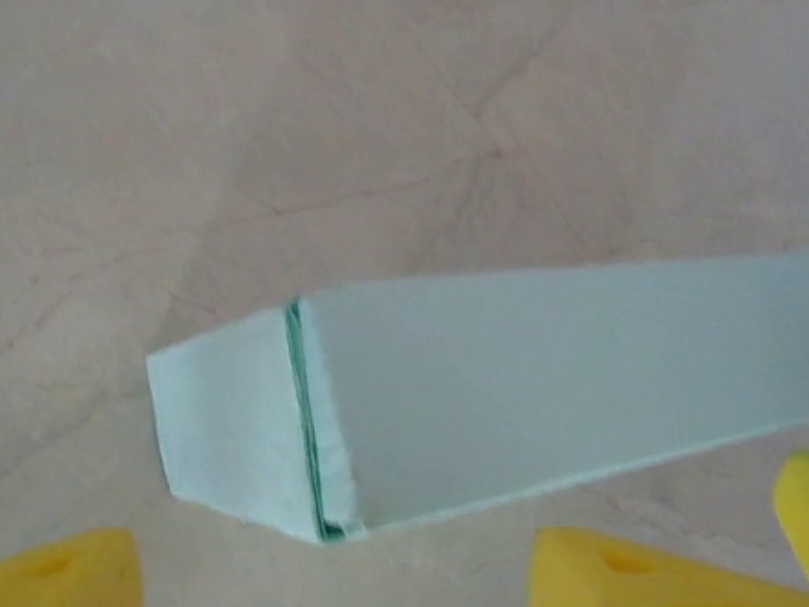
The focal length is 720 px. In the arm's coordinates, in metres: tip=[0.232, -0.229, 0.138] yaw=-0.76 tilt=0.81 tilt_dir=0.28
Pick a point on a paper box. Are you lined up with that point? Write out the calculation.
Paper box: at (559, 383)
Where the gripper would land if lowered straight down: (125, 509)
Offset right in the picture ~ 0.052 m
Offset up in the picture ~ 0.026 m
Picture right, in the arm's axes = (cos(yaw), sin(yaw)) = (cos(-0.76), sin(-0.76)) = (0.725, -0.689)
Picture up, in the arm's axes = (-sin(yaw), cos(yaw)) = (0.689, 0.725)
Move = offset right * picture right + offset up * picture up = 0.052 * (0.725, -0.689) + 0.026 * (0.689, 0.725) = (0.056, -0.017) m
Target = tip + move = (0.232, -0.229) + (0.056, -0.017) = (0.288, -0.246) m
Length of the move = sqrt(0.056**2 + (-0.017)**2) = 0.059 m
Lined up (within 0.02 m)? 0.059 >= 0.02, so no
